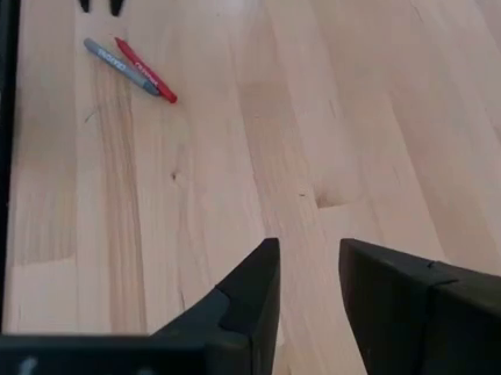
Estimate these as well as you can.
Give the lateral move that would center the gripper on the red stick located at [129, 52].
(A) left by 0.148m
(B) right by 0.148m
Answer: (A)
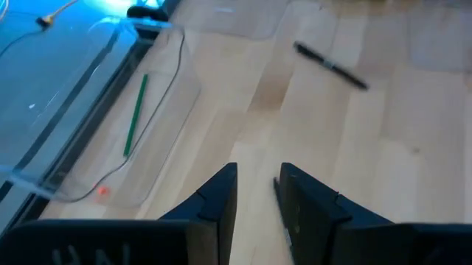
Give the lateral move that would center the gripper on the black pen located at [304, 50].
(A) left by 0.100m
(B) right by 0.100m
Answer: (B)
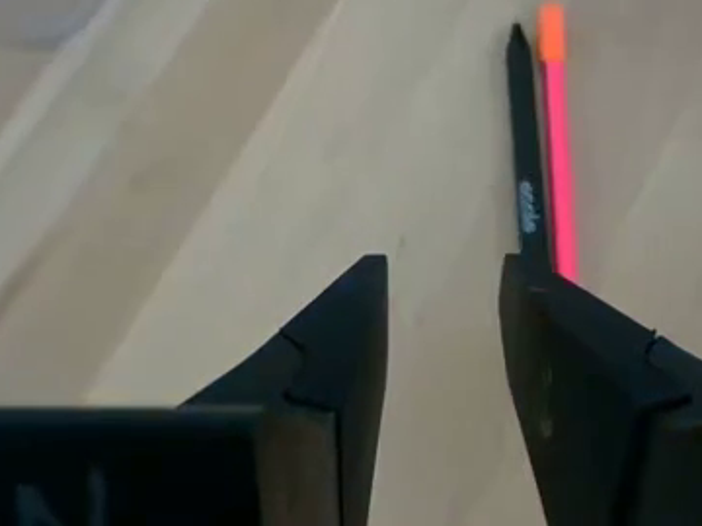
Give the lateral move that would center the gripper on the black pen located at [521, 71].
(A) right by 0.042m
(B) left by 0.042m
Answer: (A)
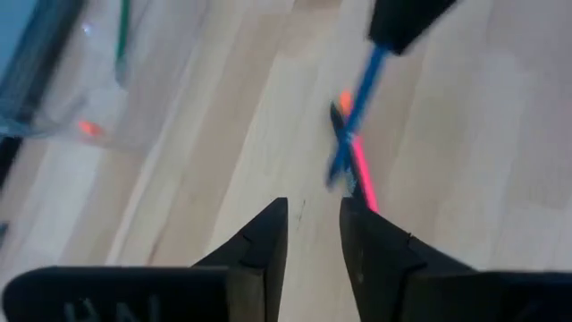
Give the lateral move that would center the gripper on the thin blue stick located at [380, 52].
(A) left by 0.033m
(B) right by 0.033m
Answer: (B)
